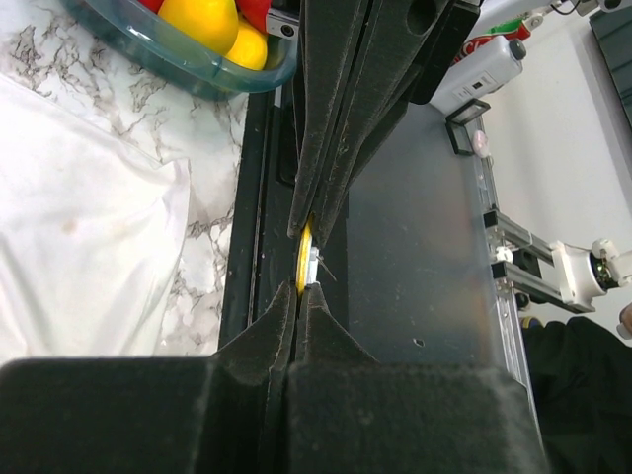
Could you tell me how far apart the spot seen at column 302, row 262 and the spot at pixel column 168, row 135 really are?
30.3 cm.

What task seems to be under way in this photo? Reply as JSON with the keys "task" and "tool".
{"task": "gripping or handing over a small, thin object", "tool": "robot grippers"}

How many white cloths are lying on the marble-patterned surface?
There is one white cloth on the marble-patterned surface.

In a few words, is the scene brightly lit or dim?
Brightly lit

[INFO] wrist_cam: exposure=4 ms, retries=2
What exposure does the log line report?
4 ms

